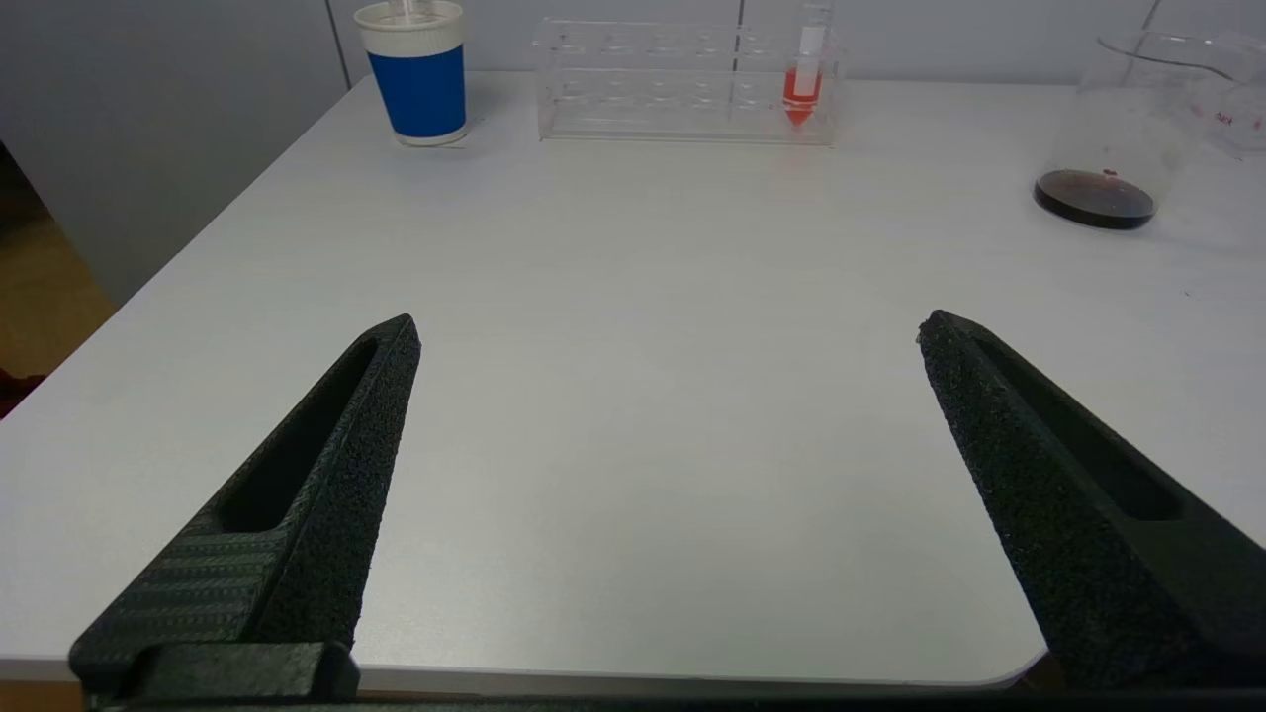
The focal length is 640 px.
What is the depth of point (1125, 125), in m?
0.41
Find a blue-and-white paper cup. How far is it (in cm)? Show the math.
Location: (415, 50)
Edges: (375, 75), (463, 72)
Span in pixels = √((463 - 375)² + (75 - 72)²) = 88 px
Physical span ≈ 6.4 cm
Depth = focal length × physical span / span in pixels = 640 × 6.4 / 88 = 46.5 cm
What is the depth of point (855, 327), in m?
0.34
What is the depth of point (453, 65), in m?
0.48
